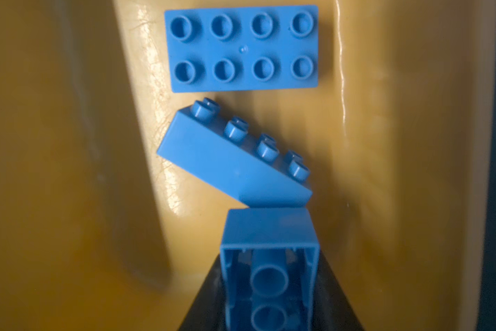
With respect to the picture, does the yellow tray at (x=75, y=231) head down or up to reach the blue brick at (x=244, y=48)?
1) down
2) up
2) up
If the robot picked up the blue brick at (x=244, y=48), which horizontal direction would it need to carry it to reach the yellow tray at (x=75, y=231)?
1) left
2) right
1) left
